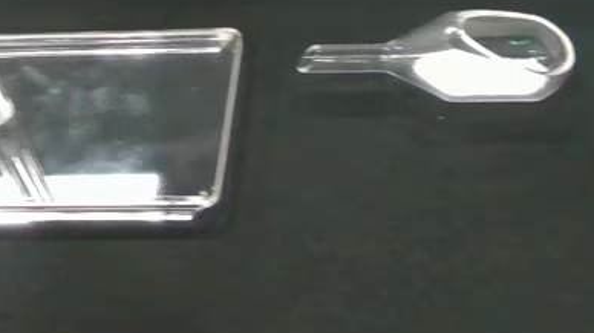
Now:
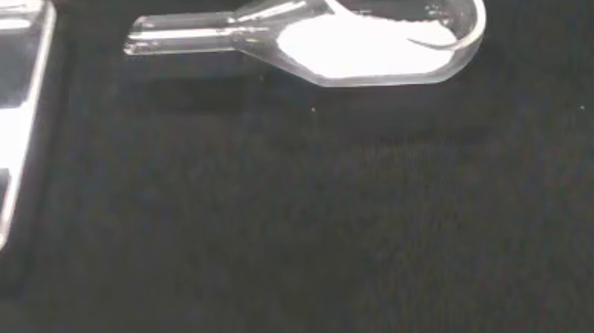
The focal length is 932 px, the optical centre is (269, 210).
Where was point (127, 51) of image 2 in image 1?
[301, 69]
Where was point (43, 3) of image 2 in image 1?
[233, 34]
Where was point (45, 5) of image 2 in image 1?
[235, 35]
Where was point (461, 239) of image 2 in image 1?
[555, 207]
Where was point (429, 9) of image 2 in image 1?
[529, 49]
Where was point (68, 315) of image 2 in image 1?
[266, 249]
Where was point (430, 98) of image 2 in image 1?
[530, 112]
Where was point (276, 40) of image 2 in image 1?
[413, 66]
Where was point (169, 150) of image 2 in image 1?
[334, 140]
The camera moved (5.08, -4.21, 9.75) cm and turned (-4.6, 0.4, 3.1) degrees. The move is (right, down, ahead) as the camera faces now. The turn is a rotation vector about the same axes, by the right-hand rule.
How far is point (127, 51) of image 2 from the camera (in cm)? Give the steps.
Same point in image 1: (301, 69)
Lens distortion: small
Without the rotation = (301, 69) rotated by (4.6, -0.4, -3.1) degrees = (285, -10)
Shift in x = 285 − 127 = 158 px
Pixels from centre = 285 − 269 = 16 px
Depth = (focal length × move right − pixels from centre × move ahead) / shift = (932 × 5.08 − 16 × 9.75) / 158 = (4734.56 − 156) / 158 = 4578.56 / 158 = 29.0 cm
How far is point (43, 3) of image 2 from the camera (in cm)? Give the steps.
Same point in image 1: (233, 34)
Lens distortion: small
Without the rotation = (233, 34) rotated by (4.6, -0.4, -3.1) degrees = (214, -42)
Shift in x = 214 − 43 = 171 px
Pixels from centre = 214 − 269 = -55 px
Depth = (focal length × move right − pixels from centre × move ahead) / shift = (932 × 5.08 − (-55) × 9.75) / 171 = (4734.56 − (-536.25)) / 171 = 5270.81 / 171 = 30.8 cm
